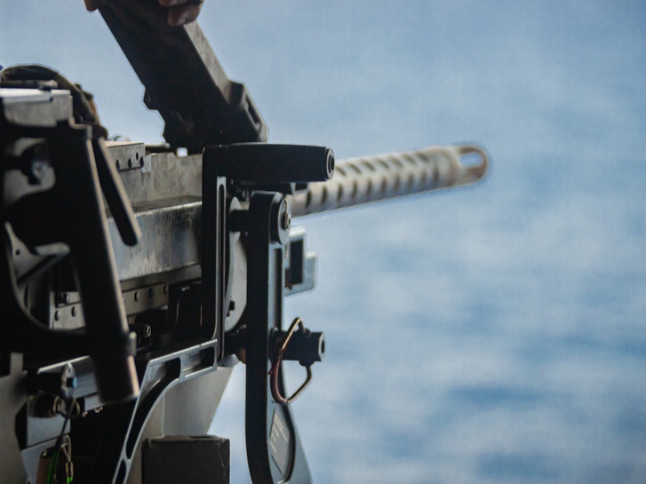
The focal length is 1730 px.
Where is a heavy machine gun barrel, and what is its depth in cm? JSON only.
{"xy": [392, 177], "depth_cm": 282.4}
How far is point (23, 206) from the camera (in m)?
1.68
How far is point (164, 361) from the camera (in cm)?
196.8
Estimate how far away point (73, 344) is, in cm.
168.7
